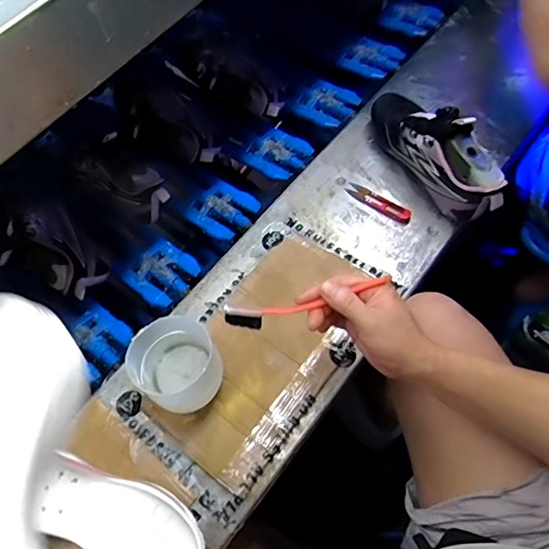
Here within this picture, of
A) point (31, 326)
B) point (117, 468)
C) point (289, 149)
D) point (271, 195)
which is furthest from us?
point (271, 195)

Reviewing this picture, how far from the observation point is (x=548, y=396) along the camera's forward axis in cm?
43.6

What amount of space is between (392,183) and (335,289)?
0.302 meters

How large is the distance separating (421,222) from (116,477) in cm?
51.0

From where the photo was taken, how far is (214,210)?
0.726 metres

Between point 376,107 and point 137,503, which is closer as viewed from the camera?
point 137,503

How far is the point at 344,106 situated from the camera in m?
0.815

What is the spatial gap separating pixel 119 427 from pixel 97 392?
0.053 metres

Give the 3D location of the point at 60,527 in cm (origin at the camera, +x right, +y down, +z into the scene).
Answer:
(-22.4, 26.5, 47.0)

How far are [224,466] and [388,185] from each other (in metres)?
0.448

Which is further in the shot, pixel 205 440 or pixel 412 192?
pixel 412 192

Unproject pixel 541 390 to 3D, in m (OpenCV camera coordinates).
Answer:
(0.247, 0.108, 0.437)

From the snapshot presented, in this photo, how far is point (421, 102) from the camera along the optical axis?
78.1 cm

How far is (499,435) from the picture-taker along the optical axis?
0.477 metres

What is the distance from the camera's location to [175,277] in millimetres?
672

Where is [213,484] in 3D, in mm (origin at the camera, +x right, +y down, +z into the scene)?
(-69, 236, 512)

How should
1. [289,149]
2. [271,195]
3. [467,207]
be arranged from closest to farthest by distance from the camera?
1. [467,207]
2. [289,149]
3. [271,195]

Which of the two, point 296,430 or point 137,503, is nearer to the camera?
point 137,503

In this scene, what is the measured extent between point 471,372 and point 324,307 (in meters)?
0.151

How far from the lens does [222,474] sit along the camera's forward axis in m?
0.507

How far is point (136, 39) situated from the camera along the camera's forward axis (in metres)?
0.397

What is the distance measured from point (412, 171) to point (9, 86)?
518 millimetres

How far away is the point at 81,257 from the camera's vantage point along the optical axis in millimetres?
654
